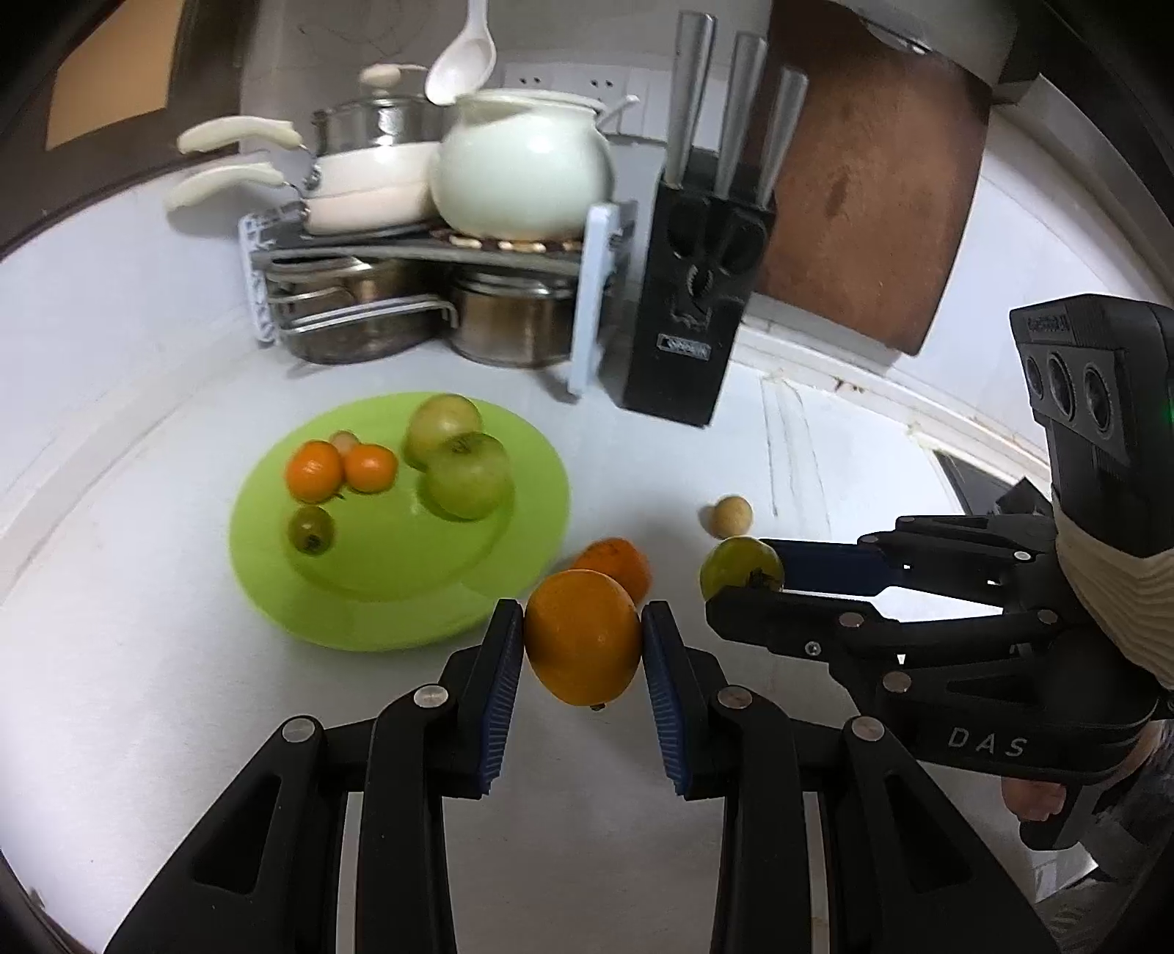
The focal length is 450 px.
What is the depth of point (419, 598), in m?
0.214
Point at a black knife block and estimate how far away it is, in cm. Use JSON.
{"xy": [694, 294], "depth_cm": 31.4}
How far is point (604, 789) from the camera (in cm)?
16.7
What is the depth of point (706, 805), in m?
0.163
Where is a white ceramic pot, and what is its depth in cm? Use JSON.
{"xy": [525, 166], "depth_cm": 25.6}
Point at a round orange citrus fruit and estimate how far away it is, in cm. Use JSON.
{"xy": [584, 637], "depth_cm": 10.7}
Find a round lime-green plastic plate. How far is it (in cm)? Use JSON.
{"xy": [367, 610], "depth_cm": 20.2}
